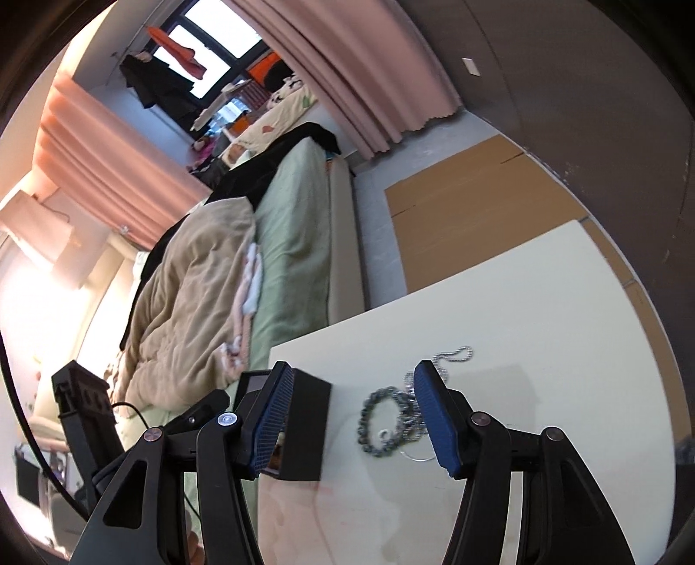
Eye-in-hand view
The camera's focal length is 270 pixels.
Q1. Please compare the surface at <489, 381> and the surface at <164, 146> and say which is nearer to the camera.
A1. surface at <489, 381>

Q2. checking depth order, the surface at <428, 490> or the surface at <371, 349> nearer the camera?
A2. surface at <428, 490>

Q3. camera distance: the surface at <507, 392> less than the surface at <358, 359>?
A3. yes

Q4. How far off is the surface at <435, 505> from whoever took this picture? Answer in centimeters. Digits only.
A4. 16.2

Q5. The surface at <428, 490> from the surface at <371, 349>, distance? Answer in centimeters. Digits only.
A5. 15.9

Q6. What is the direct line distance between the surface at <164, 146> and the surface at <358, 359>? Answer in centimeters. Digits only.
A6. 254.2

